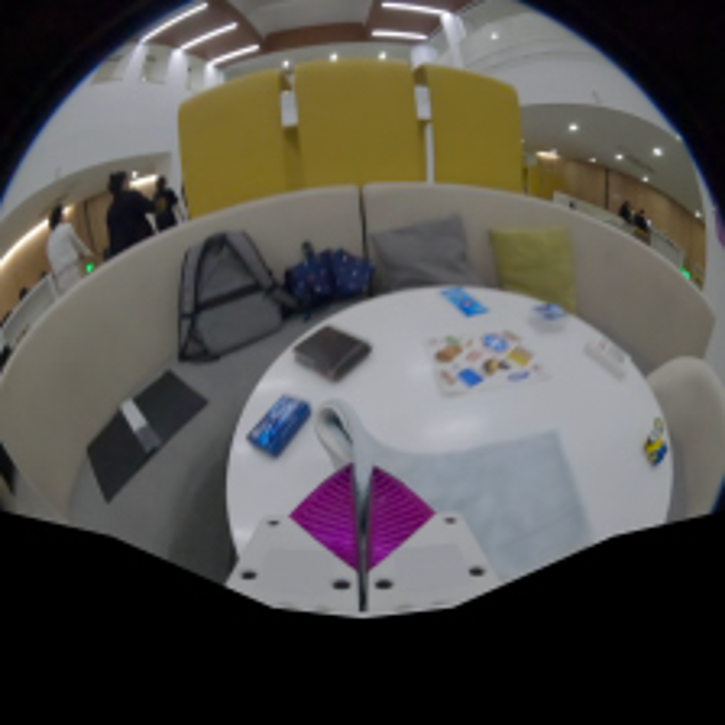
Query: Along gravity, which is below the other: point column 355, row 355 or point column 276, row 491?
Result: point column 276, row 491
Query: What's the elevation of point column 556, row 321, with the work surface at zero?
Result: 2.8 centimetres
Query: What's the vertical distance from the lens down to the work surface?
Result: 31.7 centimetres
